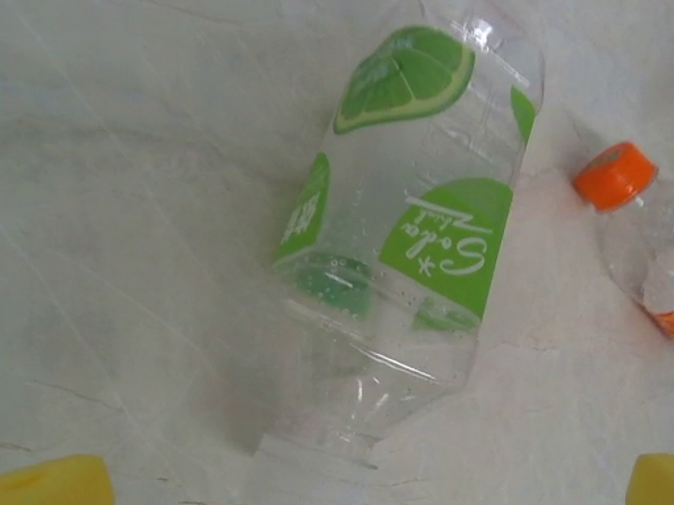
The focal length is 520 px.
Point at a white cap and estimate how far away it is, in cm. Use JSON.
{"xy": [300, 485], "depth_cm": 12.6}
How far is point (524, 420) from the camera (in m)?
0.221
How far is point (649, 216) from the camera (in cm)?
23.6
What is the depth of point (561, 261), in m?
0.244
